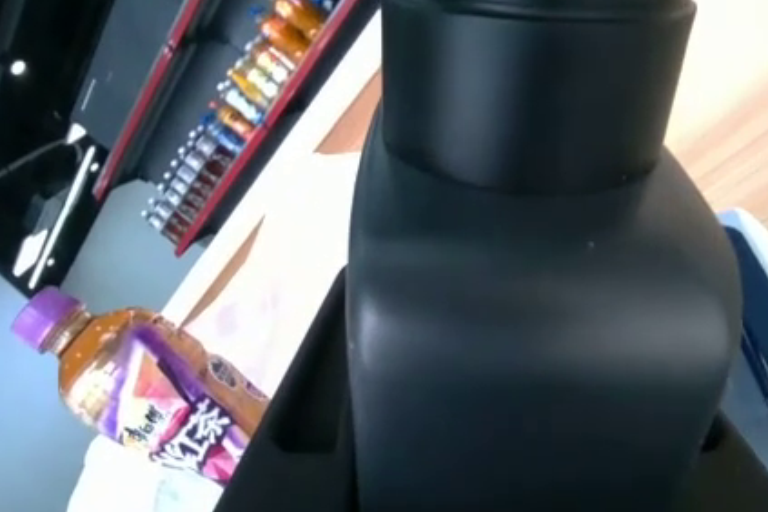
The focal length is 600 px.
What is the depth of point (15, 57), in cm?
283.4
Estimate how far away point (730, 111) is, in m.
0.33
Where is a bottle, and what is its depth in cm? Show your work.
Position in the image: (155, 391)
Endpoints: (104, 434), (164, 319)
Apparent size = sqrt((164 - 104)^2 + (434 - 319)^2) = 130 px
Actual size: about 6.3 cm
Distance = focal length * actual size / apparent size = 600 * 6.3 / 130 = 29.1 cm
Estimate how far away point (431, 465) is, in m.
0.06
